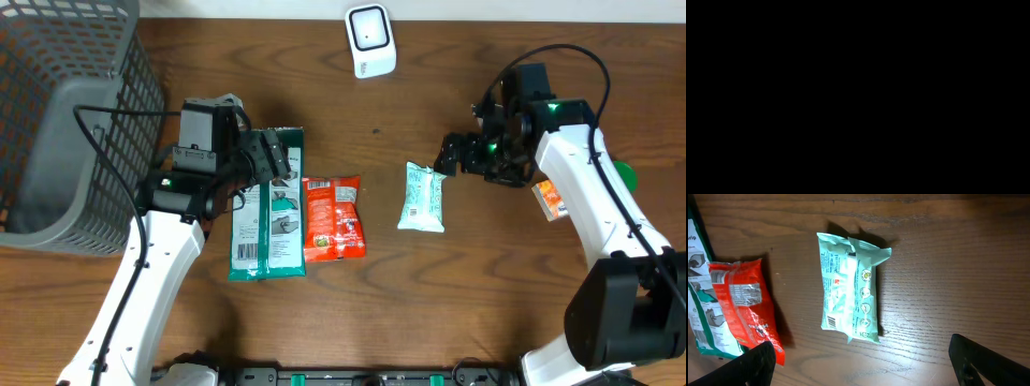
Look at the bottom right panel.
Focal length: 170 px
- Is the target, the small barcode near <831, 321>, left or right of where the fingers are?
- Left
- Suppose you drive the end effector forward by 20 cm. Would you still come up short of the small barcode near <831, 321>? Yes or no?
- No
